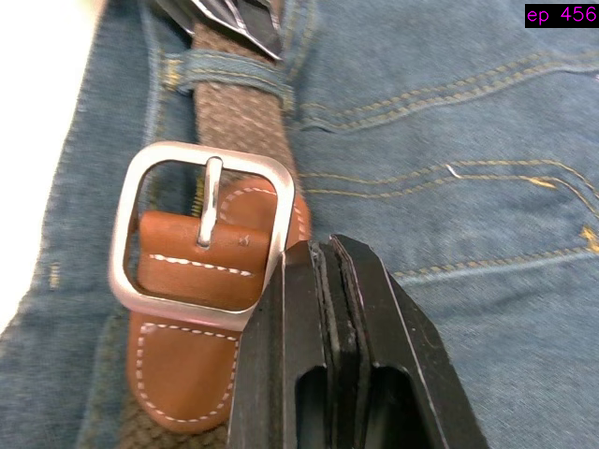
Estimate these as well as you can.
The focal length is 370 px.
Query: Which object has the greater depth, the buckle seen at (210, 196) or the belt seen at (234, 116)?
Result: belt
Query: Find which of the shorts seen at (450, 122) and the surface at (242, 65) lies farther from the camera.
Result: shorts seen at (450, 122)
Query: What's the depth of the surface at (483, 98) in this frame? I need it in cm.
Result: 15.3
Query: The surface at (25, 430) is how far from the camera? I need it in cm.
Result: 9.8
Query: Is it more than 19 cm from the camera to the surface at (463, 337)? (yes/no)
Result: No
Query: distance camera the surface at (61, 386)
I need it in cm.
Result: 10.3
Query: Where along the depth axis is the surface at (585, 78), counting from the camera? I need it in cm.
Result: 16.0
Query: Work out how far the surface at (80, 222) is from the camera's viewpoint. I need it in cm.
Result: 12.2
